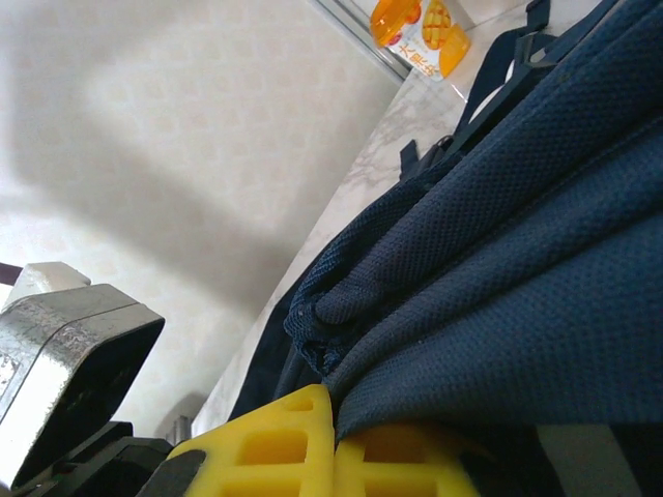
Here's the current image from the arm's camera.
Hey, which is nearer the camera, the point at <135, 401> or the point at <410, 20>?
point at <410, 20>
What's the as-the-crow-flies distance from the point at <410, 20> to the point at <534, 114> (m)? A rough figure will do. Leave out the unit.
0.49
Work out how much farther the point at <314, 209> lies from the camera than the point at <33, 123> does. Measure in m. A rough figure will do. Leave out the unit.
0.17
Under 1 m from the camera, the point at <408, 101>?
Yes.
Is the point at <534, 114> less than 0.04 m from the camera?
No.
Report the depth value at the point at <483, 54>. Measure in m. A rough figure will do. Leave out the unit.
0.47
